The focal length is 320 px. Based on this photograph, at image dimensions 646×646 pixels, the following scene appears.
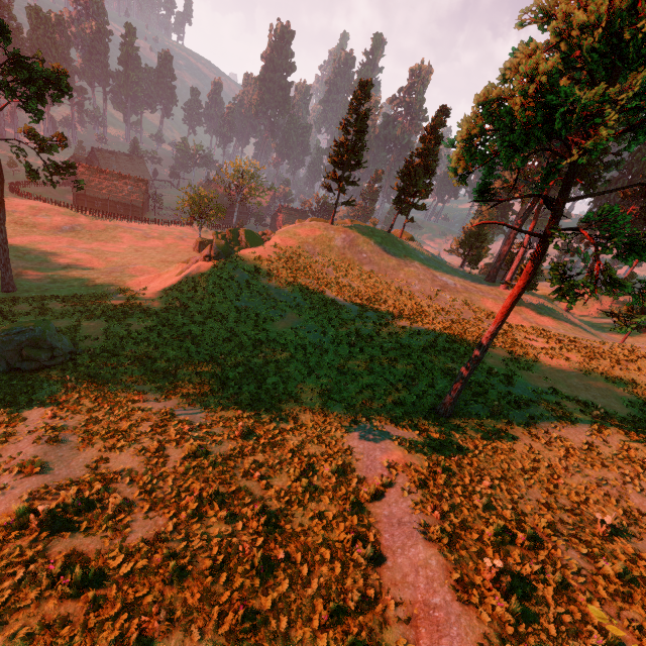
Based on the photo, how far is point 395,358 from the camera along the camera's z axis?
72.8ft

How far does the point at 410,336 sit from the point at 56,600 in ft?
72.5

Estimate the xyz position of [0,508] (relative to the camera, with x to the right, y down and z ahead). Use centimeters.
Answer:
(-913, 524, 914)

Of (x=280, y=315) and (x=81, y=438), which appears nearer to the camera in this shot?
(x=81, y=438)

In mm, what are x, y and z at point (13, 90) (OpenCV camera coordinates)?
(-20488, -15408, 21391)

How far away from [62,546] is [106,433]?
655 centimetres

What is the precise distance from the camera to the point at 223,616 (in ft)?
23.0

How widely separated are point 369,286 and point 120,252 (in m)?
37.8

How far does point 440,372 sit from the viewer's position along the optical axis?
2131 centimetres

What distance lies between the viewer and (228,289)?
96.5ft

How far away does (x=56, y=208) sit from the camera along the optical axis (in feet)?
178

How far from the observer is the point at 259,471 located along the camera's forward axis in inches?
480

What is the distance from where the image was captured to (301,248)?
1521 inches

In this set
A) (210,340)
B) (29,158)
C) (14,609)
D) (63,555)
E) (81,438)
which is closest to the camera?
(14,609)

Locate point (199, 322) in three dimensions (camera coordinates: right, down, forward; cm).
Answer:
(-999, -4, 2609)

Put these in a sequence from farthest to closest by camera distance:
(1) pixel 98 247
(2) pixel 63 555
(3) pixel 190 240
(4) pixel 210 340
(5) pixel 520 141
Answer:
(3) pixel 190 240 > (1) pixel 98 247 > (4) pixel 210 340 > (5) pixel 520 141 > (2) pixel 63 555

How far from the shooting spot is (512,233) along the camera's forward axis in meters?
44.5

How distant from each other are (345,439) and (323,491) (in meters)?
3.82

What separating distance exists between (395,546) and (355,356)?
13.8 metres

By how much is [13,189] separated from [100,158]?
2823 cm

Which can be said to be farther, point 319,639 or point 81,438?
point 81,438

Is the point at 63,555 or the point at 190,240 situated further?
the point at 190,240

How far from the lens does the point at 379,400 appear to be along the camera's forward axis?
18859 mm
